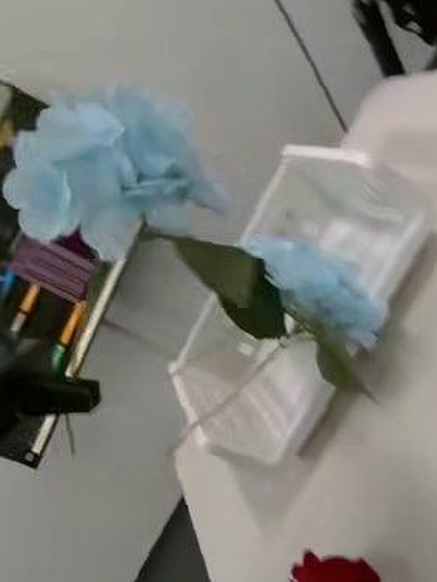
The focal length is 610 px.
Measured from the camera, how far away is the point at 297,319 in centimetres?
65.8

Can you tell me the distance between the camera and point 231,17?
2299 millimetres

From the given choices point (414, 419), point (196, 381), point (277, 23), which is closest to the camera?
point (414, 419)

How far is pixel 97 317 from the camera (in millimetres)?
2075

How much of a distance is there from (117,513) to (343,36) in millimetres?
2262

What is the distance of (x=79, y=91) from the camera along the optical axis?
222.3 centimetres

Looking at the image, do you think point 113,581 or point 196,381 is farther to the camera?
point 113,581

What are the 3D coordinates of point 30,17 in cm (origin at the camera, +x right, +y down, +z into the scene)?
(-62.1, -89.8, 214.3)

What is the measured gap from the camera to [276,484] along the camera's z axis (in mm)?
726

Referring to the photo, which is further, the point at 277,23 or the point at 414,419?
the point at 277,23

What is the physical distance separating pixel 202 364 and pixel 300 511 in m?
0.301

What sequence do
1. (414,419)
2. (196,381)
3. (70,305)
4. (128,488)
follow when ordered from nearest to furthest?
(414,419) → (196,381) → (70,305) → (128,488)

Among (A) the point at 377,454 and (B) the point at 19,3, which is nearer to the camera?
(A) the point at 377,454

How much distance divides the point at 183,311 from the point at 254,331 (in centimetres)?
198.6

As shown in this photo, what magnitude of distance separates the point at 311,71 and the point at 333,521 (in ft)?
7.026

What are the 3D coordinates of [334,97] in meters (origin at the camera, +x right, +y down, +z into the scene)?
(0.464, -0.761, 2.472)

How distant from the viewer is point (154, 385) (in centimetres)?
264.4

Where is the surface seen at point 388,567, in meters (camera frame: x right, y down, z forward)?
(0.150, 0.243, 0.501)

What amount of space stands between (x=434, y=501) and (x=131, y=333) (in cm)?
211.5

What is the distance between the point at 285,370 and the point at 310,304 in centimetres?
21.1

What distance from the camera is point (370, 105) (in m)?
0.982

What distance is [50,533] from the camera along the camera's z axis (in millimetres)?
2676

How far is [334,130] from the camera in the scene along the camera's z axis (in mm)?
2508
